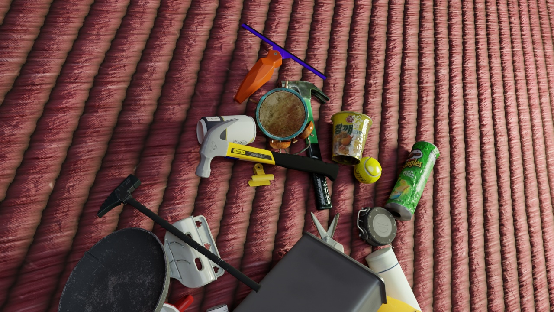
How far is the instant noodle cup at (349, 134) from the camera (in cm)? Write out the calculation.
Opposite edges: (351, 111), (351, 165)
True span across the view ≈ 13.0 cm
Span in pixels = 165 - 111 = 54 px
Focal length ≈ 400 px
Depth = focal length × true span / span in pixels = 400 × 13.0 / 54 = 96.3 cm
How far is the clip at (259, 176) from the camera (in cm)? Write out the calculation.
Opposite edges: (251, 177), (274, 177)
True span across the view ≈ 5.0 cm
Span in pixels = 274 - 251 = 23 px
Depth = focal length × true span / span in pixels = 400 × 5.0 / 23 = 87.0 cm
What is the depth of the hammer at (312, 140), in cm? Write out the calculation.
Opposite edges: (290, 80), (331, 208)
True span across the view ≈ 31.9 cm
Span in pixels = √((331 - 290)² + (208 - 80)²) = 134 px
Depth = focal length × true span / span in pixels = 400 × 31.9 / 134 = 95.2 cm
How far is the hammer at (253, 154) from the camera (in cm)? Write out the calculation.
Opposite edges: (199, 162), (338, 166)
True span across the view ≈ 29.6 cm
Span in pixels = √((338 - 199)² + (166 - 162)²) = 139 px
Depth = focal length × true span / span in pixels = 400 × 29.6 / 139 = 85.2 cm
